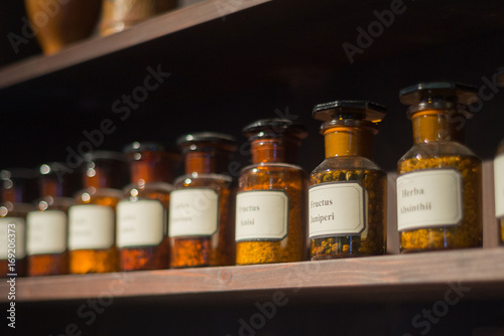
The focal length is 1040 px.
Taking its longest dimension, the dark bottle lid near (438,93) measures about 6.7 cm.
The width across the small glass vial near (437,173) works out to 6.9 cm.
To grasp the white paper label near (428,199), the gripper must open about 5.7 cm.
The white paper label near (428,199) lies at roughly 85.7 cm from the camera.
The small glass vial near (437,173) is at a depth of 86.1 cm.
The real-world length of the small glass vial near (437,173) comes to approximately 14.0 cm.
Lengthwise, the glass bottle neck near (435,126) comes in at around 4.3 cm.
